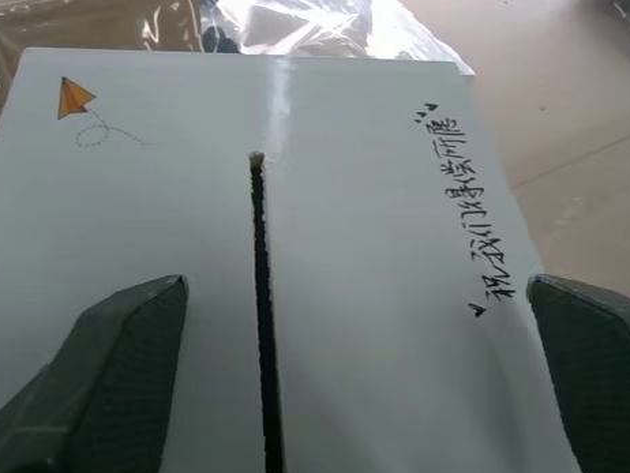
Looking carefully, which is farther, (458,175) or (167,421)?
(458,175)

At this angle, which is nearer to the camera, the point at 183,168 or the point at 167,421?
the point at 167,421

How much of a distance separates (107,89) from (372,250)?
3.03 inches

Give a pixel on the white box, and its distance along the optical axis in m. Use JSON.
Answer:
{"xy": [119, 228], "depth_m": 0.110}

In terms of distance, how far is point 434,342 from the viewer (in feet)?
0.33

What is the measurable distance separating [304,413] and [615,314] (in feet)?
0.17

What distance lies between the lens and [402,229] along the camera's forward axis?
0.384ft

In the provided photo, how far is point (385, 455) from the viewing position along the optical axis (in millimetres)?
89

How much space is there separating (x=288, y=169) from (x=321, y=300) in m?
0.04

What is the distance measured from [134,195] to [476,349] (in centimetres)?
7.7

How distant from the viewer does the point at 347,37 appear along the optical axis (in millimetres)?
348

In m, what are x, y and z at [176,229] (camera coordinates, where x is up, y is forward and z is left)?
(0.001, 0.111, 0.029)

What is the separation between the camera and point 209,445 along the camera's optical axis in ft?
0.28

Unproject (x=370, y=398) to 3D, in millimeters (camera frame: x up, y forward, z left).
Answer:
(-29, 94, -10)

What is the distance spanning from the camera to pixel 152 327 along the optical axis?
8.5 cm

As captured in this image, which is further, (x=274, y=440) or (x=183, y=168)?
(x=183, y=168)

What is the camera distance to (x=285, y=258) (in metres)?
0.11

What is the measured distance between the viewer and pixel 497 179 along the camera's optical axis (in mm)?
129
